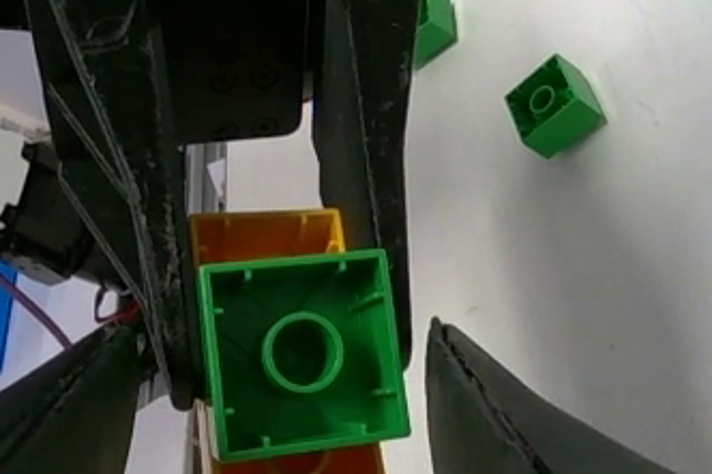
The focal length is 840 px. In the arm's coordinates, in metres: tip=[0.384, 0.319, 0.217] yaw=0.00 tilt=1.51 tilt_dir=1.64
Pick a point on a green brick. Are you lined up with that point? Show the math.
Green brick: pixel (301, 337)
Where the gripper would land if it went straight down: (282, 337)
Gap right in the picture ≈ 0.006 m
Gap up in the picture ≈ -0.002 m
Picture right, in the arm's axes = (cos(yaw), sin(yaw)) = (cos(0.00), sin(0.00)) = (1.000, 0.000)
Picture up, in the arm's axes = (-sin(yaw), cos(yaw)) = (0.000, 1.000)
Move = gap right · picture right + gap up · picture up = 0.006 · (1.000, 0.000) + (-0.002) · (0.000, 1.000) = (0.006, -0.002) m
Target = tip + move = (0.384, 0.319) + (0.006, -0.002) = (0.390, 0.317) m
Length of the move = √(0.006² + (-0.002)²) = 0.006 m
Lined up (within 0.02 m)? 0.006 < 0.02, so yes
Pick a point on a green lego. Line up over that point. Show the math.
Green lego: pixel (554, 108)
Where the gripper would land if it went straight down: (282, 337)
Gap right in the picture ≈ -0.030 m (measured in the arm's xy plane; from this camera angle, the point appears right of the landing spot)
Gap up in the picture ≈ 0.187 m
Picture right, in the arm's axes = (cos(yaw), sin(yaw)) = (cos(0.00), sin(0.00)) = (1.000, 0.000)
Picture up, in the arm's axes = (-sin(yaw), cos(yaw)) = (0.000, 1.000)
Move = gap right · picture right + gap up · picture up = -0.030 · (1.000, 0.000) + 0.187 · (0.000, 1.000) = (-0.030, 0.187) m
Target = tip + move = (0.384, 0.319) + (-0.030, 0.187) = (0.354, 0.506) m
Length of the move = √((-0.030)² + 0.187²) = 0.189 m
Lined up before moving (within 0.02 m)? 0.189 ≥ 0.02, so no
